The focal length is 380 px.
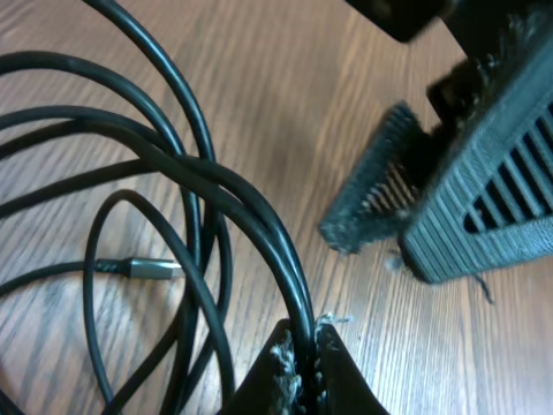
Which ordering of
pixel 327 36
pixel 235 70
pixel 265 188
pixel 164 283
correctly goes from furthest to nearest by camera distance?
pixel 327 36 → pixel 235 70 → pixel 265 188 → pixel 164 283

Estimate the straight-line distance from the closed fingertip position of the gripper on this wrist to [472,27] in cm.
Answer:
12.6

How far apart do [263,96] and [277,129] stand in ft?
0.095

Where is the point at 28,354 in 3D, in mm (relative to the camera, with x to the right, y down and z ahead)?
(-116, 69, 186)

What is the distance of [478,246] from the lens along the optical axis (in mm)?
88

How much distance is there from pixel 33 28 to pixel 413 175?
23.7 centimetres

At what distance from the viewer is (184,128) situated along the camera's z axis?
0.835ft

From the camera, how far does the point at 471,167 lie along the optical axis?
87mm

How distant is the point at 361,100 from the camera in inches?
13.04

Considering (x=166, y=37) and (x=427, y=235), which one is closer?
(x=427, y=235)

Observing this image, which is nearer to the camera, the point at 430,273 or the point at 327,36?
the point at 430,273

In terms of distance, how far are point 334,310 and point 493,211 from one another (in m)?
0.181

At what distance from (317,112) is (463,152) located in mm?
228

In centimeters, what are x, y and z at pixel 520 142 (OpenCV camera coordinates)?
(6.2, -1.7, 9.0)

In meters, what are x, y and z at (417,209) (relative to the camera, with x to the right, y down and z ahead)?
(0.035, 0.000, 0.091)

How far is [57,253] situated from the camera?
0.669 ft

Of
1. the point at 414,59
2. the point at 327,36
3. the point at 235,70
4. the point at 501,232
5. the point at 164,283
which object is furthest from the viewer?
the point at 414,59

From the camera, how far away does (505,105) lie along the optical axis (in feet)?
0.278

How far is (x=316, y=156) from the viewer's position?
29.1 centimetres

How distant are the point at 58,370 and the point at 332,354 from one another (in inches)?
6.72

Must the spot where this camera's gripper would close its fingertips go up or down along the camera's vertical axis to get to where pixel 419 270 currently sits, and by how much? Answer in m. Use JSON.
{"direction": "up", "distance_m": 0.018}

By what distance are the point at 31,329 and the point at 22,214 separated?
0.189 feet

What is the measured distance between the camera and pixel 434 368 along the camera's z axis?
273mm

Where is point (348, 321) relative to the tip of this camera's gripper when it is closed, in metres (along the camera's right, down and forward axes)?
(0.042, 0.044, 0.160)

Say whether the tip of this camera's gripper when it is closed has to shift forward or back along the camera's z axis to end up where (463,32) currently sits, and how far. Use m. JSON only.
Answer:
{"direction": "forward", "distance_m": 0.041}

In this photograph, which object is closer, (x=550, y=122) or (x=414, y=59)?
(x=550, y=122)

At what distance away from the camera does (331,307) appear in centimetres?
25.6
